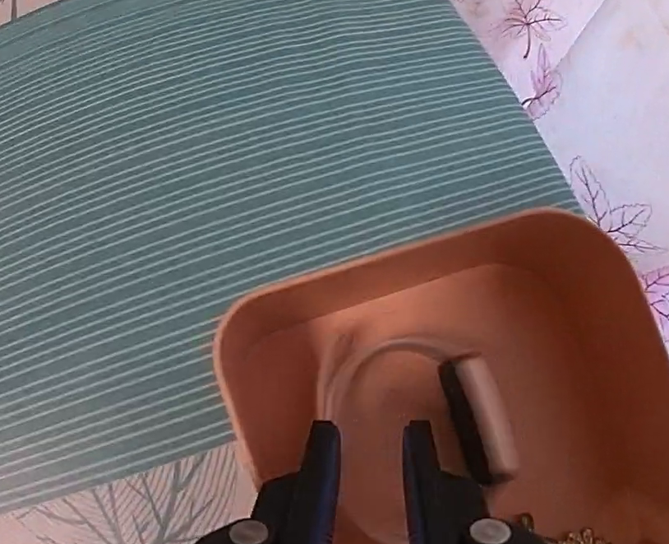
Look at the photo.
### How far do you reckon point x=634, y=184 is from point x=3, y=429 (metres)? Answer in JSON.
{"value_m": 0.368}

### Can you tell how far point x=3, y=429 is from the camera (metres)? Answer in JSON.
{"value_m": 0.147}

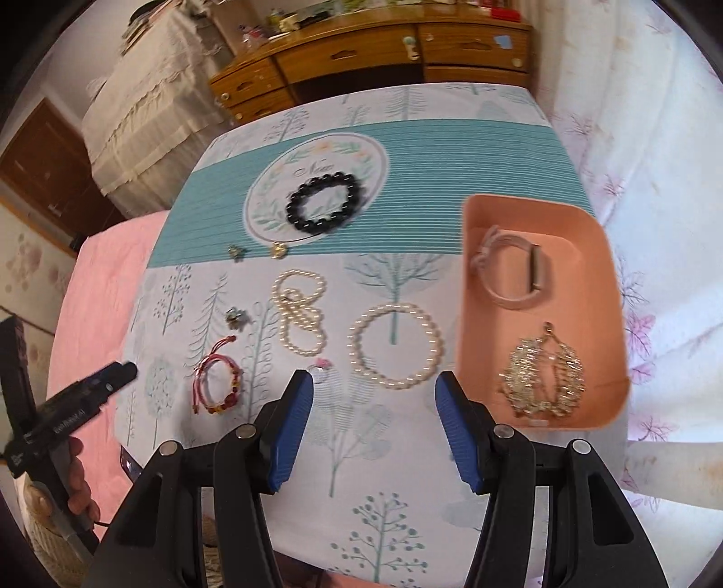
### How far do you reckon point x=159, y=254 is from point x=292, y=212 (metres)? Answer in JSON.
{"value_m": 0.292}

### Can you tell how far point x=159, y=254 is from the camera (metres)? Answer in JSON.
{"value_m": 0.369}

